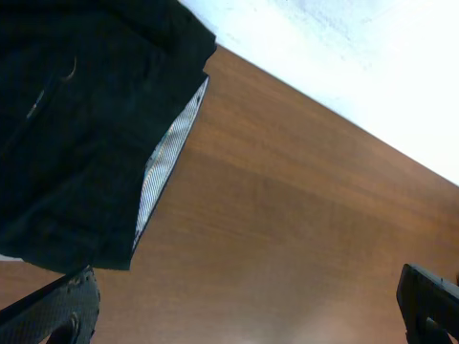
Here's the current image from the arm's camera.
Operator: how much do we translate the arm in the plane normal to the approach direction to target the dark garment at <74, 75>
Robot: left by 16.7 centimetres, up by 2.6 centimetres
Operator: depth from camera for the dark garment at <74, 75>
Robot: 29.2 centimetres
